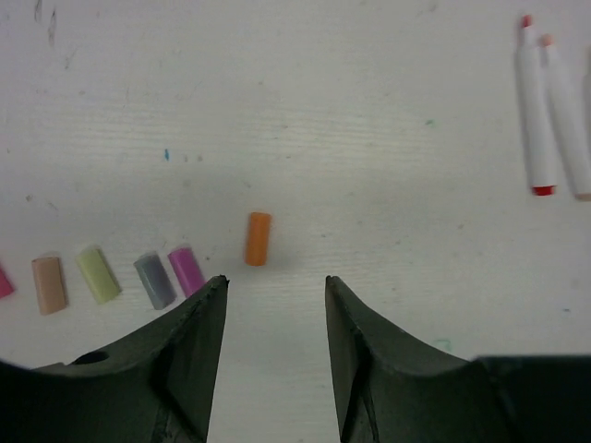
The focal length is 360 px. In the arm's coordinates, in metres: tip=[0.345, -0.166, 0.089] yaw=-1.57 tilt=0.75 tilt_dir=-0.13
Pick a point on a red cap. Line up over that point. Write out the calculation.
Red cap: pixel (540, 191)
Where the gripper would land: (270, 252)
Offset right in the picture ≈ 0.177 m
Offset up in the picture ≈ 0.039 m
Picture right, in the arm's axes = (cos(yaw), sin(yaw)) = (cos(-1.57), sin(-1.57)) = (0.001, -1.000)
Picture up, in the arm's axes = (-sin(yaw), cos(yaw)) = (1.000, 0.001)
Move = offset right × picture right + offset up × picture up = 0.177 × (0.001, -1.000) + 0.039 × (1.000, 0.001) = (0.039, -0.177) m
New position = tip + move = (0.345, -0.166) + (0.039, -0.177) = (0.384, -0.343) m
Distance to move = √(0.039² + (-0.177)²) = 0.181 m
Lined up to begin with (within 0.02 m)? 0.181 ≥ 0.02, so no
